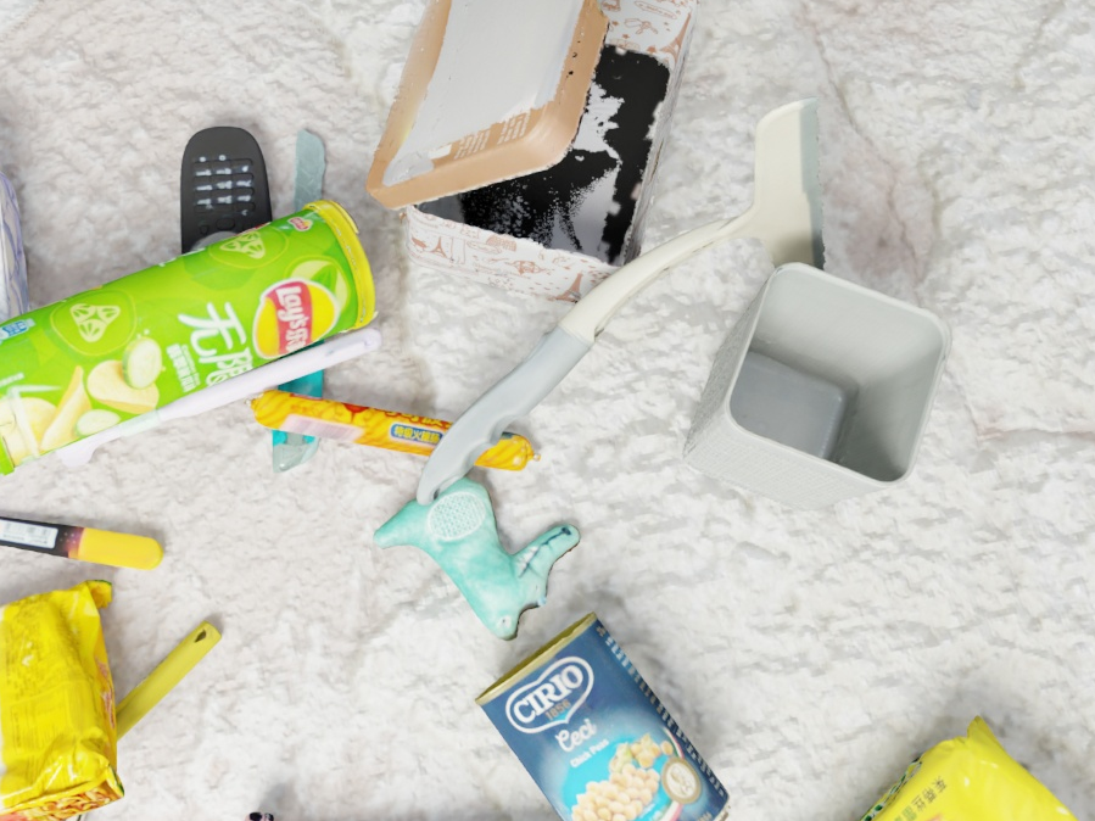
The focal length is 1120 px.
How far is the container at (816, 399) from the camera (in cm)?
57.2
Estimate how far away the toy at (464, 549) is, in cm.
59.9
